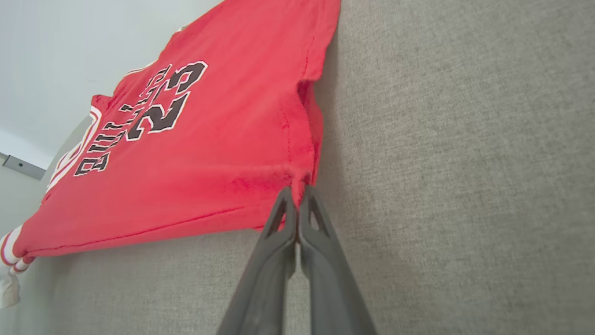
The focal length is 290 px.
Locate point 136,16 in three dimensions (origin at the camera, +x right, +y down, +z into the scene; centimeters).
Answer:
(-33.0, -30.9, 61.0)

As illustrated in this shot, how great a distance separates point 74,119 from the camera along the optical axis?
0.866 meters

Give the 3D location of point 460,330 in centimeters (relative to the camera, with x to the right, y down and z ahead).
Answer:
(5.6, 5.5, 9.1)

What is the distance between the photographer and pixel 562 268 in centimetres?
8.3

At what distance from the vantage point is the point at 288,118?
6.53 inches

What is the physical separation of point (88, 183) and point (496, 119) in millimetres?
306

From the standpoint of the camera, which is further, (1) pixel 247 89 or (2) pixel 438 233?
(1) pixel 247 89

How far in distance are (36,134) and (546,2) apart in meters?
1.257

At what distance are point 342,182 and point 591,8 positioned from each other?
0.131 metres

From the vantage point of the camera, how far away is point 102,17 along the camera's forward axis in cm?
61.8

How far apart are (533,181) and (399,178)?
0.048 meters

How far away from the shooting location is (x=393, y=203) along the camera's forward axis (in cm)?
12.1

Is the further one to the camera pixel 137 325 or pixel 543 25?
pixel 137 325

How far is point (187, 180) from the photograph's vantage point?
182 millimetres

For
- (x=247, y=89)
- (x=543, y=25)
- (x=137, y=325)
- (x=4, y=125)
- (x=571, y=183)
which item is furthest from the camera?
(x=4, y=125)

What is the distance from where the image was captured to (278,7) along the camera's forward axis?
0.254 meters

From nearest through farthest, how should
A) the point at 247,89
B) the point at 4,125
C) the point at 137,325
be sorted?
1. the point at 137,325
2. the point at 247,89
3. the point at 4,125

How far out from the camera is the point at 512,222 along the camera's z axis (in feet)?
0.314

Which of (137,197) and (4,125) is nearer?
(137,197)

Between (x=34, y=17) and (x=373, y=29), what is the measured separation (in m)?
0.791

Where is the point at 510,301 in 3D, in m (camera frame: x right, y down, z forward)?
(0.070, 0.044, 0.087)

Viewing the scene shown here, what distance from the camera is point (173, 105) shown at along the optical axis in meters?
0.266
